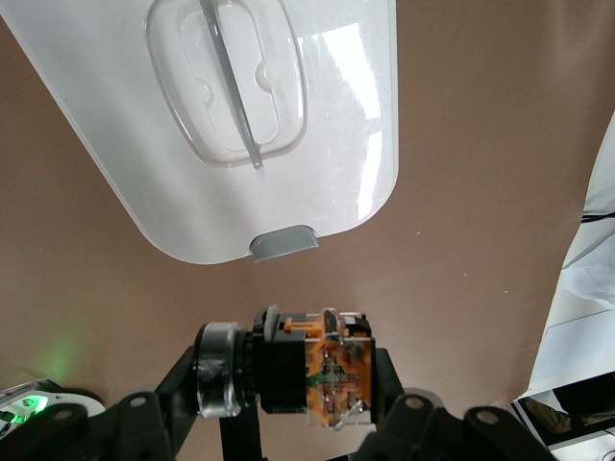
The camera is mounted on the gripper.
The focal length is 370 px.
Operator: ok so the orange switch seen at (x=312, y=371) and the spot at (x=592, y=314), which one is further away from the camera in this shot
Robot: The spot at (x=592, y=314)
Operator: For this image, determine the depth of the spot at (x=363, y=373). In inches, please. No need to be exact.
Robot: 5 inches
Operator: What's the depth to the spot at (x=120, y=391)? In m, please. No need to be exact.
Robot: 0.73 metres
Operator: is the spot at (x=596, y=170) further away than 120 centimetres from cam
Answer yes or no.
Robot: No
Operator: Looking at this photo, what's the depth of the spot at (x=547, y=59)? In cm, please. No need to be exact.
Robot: 45 centimetres
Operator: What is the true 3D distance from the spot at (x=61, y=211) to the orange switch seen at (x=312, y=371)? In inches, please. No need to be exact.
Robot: 18 inches
